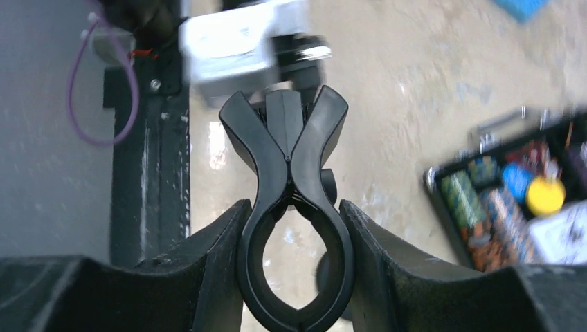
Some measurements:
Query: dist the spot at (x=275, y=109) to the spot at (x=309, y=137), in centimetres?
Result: 2.0
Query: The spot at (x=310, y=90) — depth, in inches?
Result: 8.3
